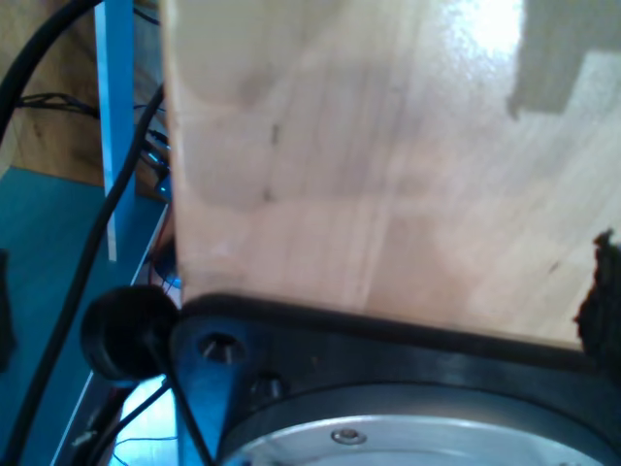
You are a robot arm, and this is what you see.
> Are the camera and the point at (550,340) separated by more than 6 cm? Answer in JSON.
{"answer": true}
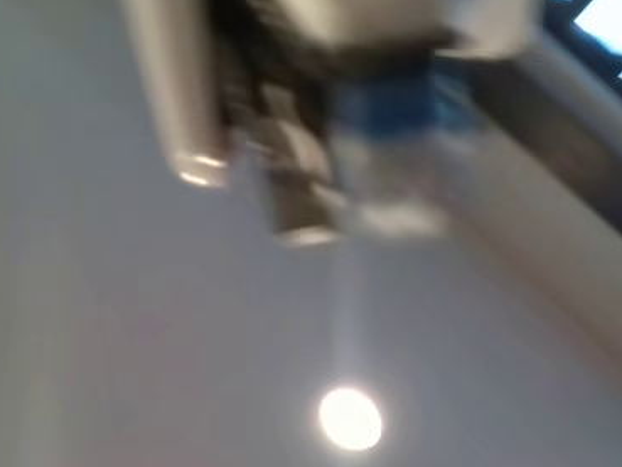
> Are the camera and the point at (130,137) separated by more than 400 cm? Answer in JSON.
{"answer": false}
